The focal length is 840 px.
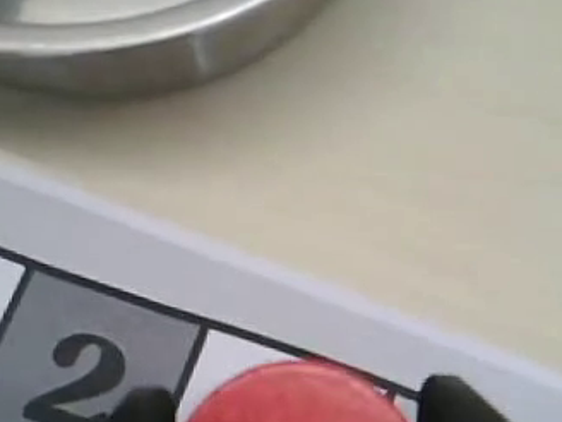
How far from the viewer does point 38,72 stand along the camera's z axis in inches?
7.41

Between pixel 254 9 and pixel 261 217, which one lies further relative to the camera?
pixel 261 217

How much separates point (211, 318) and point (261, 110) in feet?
0.183

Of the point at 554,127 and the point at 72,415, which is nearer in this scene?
the point at 72,415

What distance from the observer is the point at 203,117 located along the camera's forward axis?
8.58 inches

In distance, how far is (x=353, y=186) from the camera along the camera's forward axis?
21.1cm

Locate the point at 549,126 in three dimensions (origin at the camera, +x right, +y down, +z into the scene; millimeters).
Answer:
(67, -21, 216)

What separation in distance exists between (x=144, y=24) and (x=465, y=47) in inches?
3.56

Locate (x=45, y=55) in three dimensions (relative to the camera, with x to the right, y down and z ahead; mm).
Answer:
(-48, -32, 174)

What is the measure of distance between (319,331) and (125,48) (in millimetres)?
77

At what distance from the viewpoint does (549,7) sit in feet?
0.746

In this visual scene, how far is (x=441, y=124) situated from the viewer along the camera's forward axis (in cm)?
21.6

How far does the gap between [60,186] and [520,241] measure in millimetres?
114

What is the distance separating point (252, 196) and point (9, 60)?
6.5 cm

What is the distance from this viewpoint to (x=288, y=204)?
0.209 m

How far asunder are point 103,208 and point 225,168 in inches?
1.25

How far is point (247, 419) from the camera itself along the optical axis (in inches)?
4.19

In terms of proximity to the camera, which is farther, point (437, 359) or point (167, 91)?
point (167, 91)

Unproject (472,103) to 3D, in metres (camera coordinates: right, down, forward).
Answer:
(0.049, -0.027, 0.218)

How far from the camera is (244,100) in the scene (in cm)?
21.9

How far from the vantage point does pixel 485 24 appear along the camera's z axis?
22.6 centimetres
